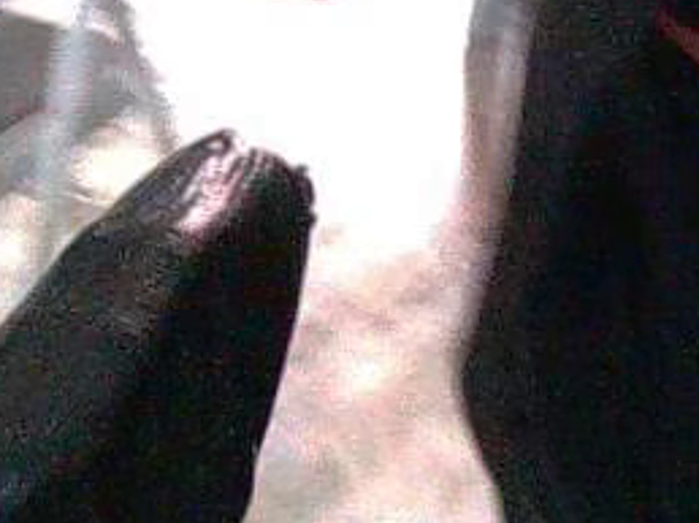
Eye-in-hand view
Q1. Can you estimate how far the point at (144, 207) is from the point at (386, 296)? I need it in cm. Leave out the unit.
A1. 114.9

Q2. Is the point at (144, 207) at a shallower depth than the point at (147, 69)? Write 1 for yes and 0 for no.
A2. 1

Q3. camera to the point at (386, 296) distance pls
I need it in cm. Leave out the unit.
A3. 123.2

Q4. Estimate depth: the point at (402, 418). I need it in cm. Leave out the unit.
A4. 109.8

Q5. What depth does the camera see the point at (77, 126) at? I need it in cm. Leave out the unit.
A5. 83.6

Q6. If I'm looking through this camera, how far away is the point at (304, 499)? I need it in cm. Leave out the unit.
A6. 103.3

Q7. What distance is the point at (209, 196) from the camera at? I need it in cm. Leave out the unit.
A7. 8.7

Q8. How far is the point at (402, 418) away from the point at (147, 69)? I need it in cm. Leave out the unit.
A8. 41.8

